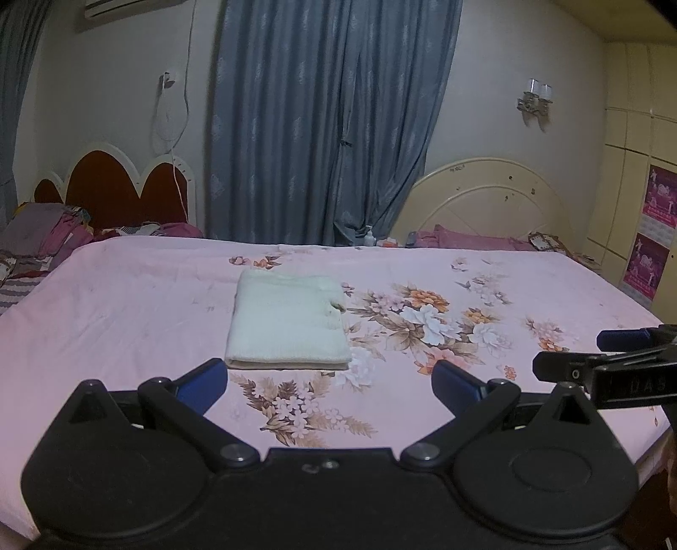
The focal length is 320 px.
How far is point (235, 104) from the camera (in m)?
1.50
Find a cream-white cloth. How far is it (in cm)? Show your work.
Location: (288, 320)
Edge pixels: (231, 318), (343, 319)
Size in the image = sqrt((343 - 231)^2 + (319 - 318)^2) = 112 px
Real size ≈ 17.9 cm
Distance = focal length * real size / size in the image = 320 * 17.9 / 112 = 51.1 cm
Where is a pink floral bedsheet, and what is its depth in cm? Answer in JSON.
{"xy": [127, 305], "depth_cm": 49.9}
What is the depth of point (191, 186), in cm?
166.9
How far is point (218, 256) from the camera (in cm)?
72.5
